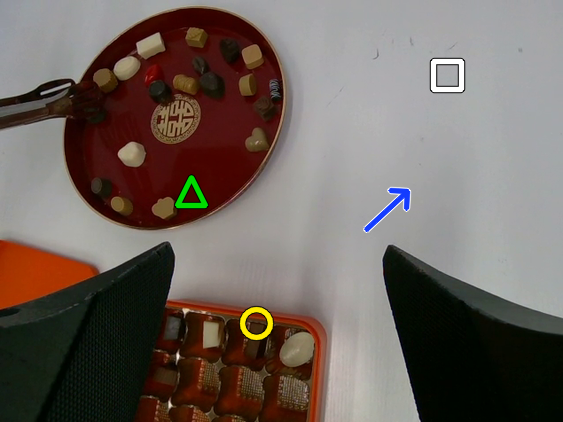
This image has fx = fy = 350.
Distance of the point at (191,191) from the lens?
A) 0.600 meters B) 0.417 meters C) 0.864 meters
B
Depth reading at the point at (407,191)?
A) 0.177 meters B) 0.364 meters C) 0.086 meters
B
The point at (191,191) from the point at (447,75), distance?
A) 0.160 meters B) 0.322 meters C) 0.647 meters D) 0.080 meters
B
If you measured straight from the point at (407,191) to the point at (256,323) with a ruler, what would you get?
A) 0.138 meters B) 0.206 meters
B
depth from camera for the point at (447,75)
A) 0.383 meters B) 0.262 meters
A
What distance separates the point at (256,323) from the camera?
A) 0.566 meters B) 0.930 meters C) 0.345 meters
C
